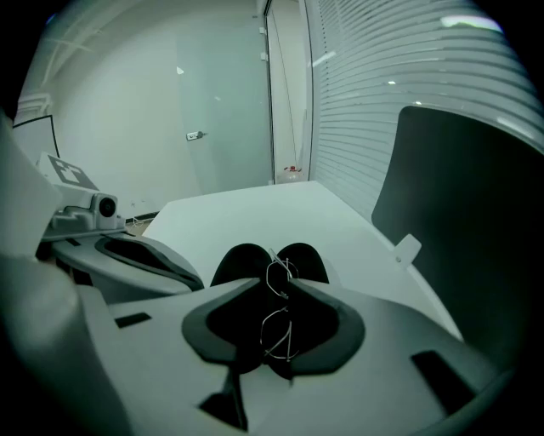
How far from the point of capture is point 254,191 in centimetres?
42.8

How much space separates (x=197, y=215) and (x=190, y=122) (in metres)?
1.260

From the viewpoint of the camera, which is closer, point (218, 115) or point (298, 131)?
point (218, 115)

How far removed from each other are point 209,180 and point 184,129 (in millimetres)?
605

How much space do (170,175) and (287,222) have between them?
1626 millimetres

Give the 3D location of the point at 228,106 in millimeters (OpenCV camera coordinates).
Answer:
(-396, -1039, 927)

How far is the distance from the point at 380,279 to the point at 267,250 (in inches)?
7.63

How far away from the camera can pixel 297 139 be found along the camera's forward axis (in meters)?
1.367

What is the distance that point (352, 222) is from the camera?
262 millimetres

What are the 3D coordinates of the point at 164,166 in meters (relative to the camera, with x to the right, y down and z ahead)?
(-1.228, -0.597, 1.163)

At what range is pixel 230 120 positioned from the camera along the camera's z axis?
3.301ft

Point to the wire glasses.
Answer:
(274, 328)

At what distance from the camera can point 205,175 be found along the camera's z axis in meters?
1.282

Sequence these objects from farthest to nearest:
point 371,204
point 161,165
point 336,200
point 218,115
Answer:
point 161,165, point 218,115, point 336,200, point 371,204

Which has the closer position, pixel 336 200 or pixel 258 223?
pixel 258 223

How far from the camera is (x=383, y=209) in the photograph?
19.1cm

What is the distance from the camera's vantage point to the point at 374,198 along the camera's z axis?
0.774 feet

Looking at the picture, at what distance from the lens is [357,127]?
235mm
